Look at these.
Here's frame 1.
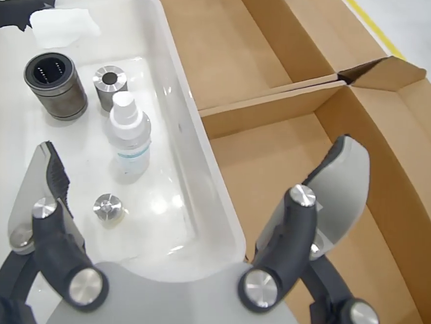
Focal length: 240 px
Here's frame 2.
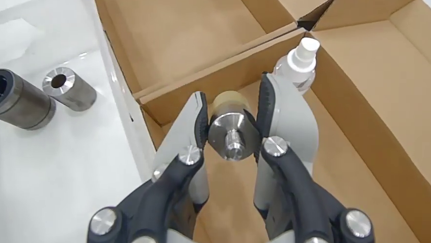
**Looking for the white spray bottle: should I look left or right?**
right

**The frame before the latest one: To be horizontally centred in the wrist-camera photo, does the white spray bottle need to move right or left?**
right

